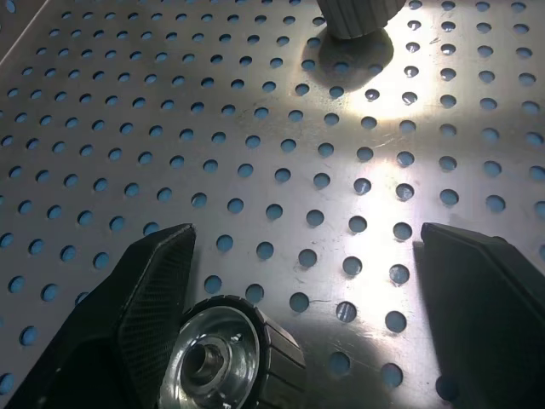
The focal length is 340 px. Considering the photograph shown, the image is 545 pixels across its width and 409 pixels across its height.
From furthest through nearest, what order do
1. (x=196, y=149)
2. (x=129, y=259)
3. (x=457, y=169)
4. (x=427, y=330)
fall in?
(x=196, y=149) > (x=457, y=169) > (x=427, y=330) > (x=129, y=259)

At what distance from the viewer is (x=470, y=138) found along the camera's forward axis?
0.12m

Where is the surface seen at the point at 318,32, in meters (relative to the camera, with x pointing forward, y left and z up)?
(0.159, -0.023, 0.084)

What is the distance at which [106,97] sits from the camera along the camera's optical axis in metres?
0.16

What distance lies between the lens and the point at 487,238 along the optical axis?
0.08 m

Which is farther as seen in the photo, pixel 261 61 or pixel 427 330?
pixel 261 61

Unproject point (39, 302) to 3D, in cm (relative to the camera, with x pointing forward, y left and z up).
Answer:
(11.7, 8.2, -3.4)

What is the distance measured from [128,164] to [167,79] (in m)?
0.05

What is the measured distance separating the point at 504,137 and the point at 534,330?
8.7cm

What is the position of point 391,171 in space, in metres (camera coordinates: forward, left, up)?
(0.121, -0.043, 0.013)

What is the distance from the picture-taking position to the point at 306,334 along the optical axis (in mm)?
101

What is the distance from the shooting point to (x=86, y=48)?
183 millimetres

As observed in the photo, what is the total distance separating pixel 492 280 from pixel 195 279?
0.278 feet

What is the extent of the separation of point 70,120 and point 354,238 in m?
0.14

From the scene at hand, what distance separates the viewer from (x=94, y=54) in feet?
0.59

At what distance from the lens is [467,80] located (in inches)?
5.30

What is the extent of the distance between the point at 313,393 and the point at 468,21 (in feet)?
0.55

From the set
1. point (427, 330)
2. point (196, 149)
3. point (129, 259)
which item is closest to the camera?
point (129, 259)

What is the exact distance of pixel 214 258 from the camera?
0.12 m

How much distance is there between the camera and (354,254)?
0.358 feet

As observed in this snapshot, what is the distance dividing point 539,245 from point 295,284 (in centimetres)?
7.7

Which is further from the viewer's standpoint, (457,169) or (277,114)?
(277,114)

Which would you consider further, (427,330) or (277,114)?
(277,114)
